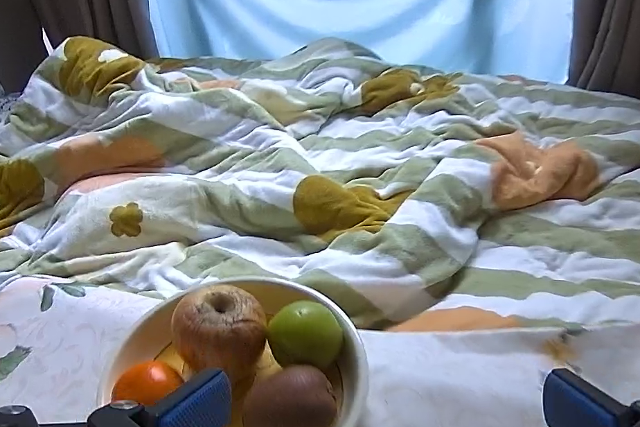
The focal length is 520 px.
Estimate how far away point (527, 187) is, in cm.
81.9
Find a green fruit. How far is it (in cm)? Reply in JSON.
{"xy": [305, 334], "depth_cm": 34.3}
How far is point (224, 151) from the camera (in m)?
0.929
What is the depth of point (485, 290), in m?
0.679
